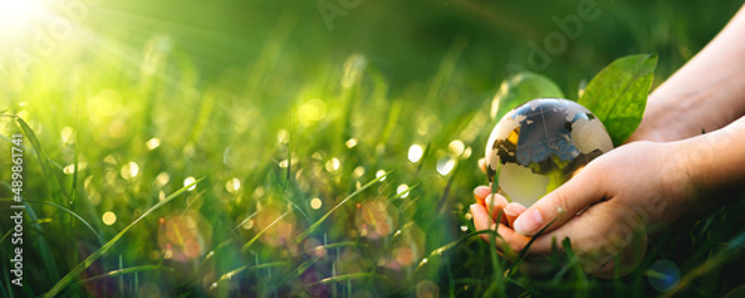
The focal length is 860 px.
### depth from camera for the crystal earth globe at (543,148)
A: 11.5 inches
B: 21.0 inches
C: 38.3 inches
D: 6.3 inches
B

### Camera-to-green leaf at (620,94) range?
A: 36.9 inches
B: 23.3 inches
B

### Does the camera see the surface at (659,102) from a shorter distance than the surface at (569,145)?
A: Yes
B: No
B

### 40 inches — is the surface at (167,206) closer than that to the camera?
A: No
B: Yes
B

